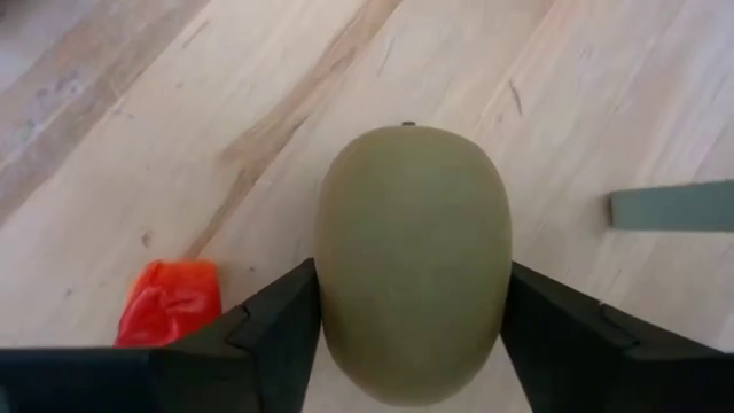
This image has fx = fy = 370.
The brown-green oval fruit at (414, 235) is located 2.9 cm from the end effector's fingertips.
